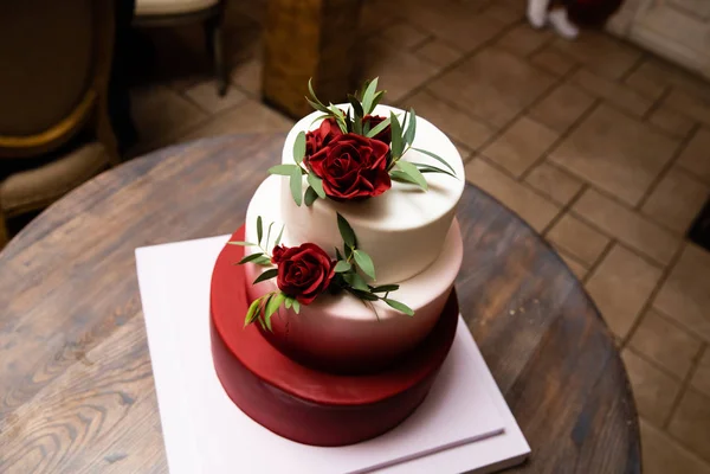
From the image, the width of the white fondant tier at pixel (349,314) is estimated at 18 cm.
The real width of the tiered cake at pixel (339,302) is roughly 22 cm.
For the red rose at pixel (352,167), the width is 7 cm.
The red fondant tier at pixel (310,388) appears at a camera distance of 99 cm.
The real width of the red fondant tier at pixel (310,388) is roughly 21 cm.
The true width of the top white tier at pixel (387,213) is 16 cm.
